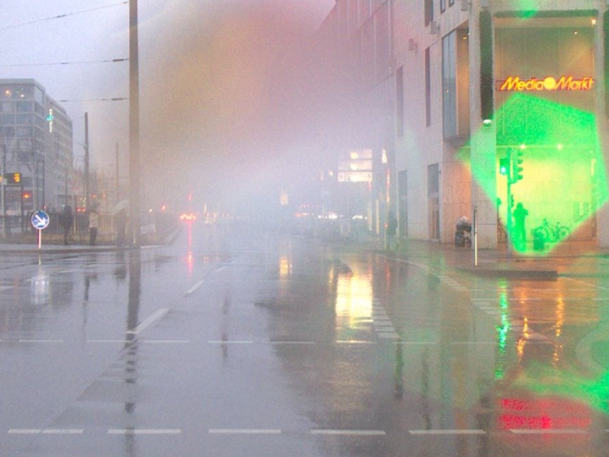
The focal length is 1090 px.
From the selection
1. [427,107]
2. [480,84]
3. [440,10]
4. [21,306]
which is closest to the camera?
[21,306]

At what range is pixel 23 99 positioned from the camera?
3809 centimetres

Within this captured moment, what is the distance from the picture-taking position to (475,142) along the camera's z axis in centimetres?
4508

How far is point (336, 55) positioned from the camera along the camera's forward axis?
5580cm

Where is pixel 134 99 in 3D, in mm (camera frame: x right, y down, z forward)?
(-7029, -5093, 44735)

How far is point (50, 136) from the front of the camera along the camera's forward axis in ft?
126

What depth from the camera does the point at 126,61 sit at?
44.7 metres

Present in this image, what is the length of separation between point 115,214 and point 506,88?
18019 mm

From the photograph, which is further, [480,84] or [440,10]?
[440,10]

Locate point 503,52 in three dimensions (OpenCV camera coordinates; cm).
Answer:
(878, -743, 4831)

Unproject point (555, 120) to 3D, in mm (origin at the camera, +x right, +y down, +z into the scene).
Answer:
(11073, -4541, 48455)

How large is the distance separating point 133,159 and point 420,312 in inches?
730

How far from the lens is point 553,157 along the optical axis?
51.3 meters

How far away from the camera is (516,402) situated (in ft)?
28.3

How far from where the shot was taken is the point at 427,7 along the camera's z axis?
5407 cm

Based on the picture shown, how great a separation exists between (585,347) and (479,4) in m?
34.4

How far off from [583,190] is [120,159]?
2370 centimetres

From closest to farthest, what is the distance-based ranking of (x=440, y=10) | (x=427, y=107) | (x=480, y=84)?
(x=480, y=84) < (x=440, y=10) < (x=427, y=107)

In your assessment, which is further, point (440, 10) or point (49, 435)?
point (440, 10)

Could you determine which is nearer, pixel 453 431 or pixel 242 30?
pixel 453 431

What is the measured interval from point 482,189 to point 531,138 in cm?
514

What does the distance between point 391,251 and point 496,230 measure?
471 inches

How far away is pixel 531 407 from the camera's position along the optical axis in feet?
28.5
